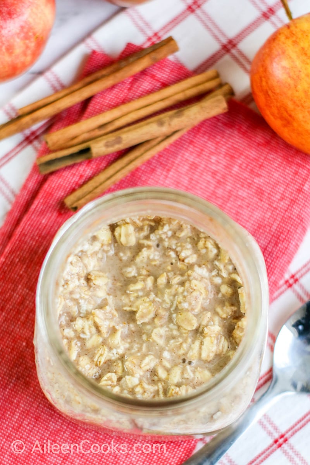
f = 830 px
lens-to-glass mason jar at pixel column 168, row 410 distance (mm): 264
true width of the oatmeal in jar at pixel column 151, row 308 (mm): 65
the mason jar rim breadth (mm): 75
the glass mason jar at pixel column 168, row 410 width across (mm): 84
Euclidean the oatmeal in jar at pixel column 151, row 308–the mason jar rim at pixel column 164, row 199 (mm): 38
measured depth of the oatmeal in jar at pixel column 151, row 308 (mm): 285
